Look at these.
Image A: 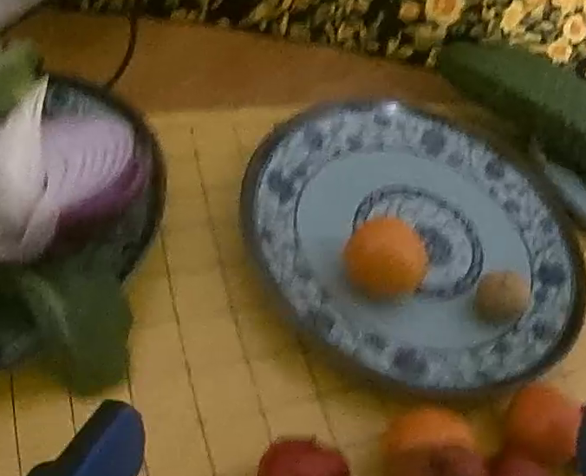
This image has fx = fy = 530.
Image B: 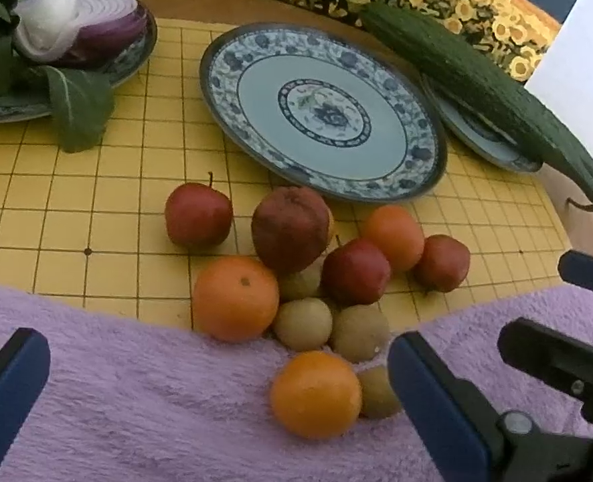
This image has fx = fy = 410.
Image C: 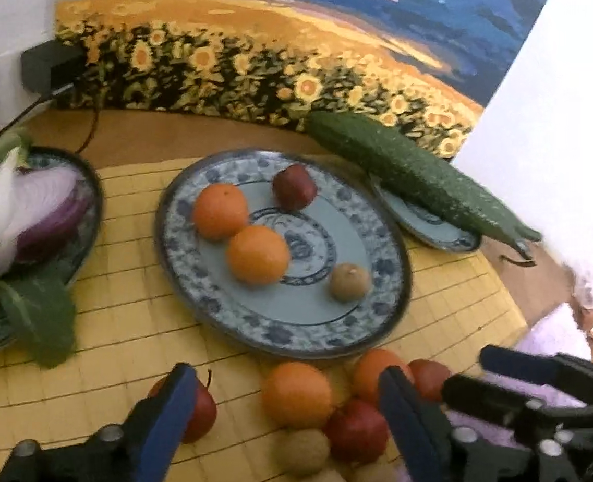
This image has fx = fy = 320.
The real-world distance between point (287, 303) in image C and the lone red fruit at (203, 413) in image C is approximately 84 mm.
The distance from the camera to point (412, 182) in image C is 273 mm.
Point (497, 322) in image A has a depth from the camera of 225 mm.
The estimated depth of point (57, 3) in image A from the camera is 340 mm.
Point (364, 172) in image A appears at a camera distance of 272 mm.
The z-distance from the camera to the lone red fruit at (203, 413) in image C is 114 mm.
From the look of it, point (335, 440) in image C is 123 mm from the camera.
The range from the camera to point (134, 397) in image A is 186 mm.
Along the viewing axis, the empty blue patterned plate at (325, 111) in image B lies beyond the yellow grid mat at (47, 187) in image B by 91 mm.
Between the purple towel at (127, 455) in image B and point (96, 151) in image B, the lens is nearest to the purple towel at (127, 455) in image B.
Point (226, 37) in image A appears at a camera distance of 351 mm.
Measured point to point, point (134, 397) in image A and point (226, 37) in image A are 258 mm apart.
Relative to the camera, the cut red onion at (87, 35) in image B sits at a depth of 175 mm.
